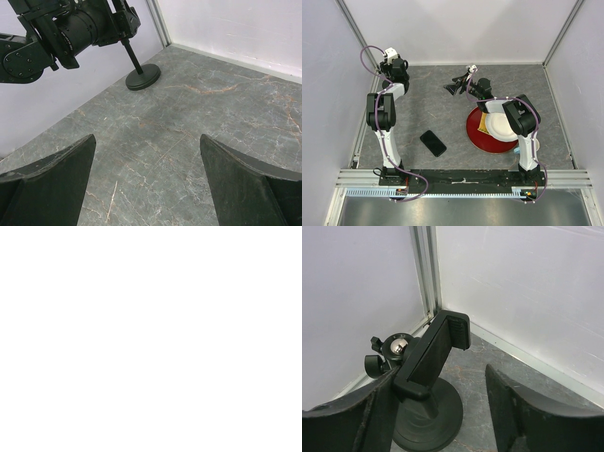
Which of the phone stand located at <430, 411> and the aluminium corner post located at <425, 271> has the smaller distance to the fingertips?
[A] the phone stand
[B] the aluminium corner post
A
